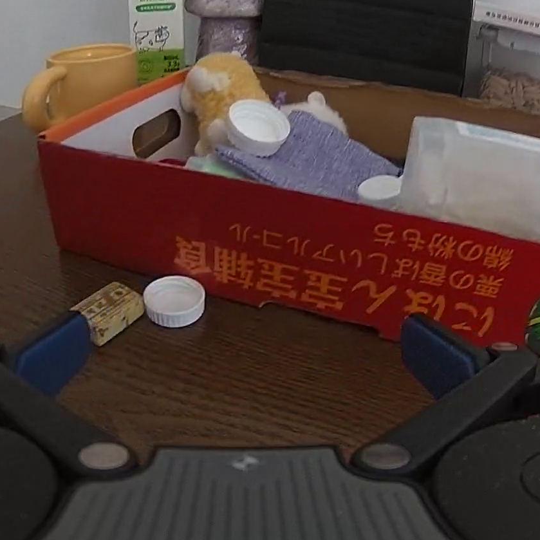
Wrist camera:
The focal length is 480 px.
> If a scanner bar swept this photo starting at its right side, which would it pass over sooner, the yellow plush toy or the purple cloth pouch?
the purple cloth pouch
> Turned a quarter turn counterclockwise, would the yellow plush toy sit above the purple cloth pouch in the picture?
no
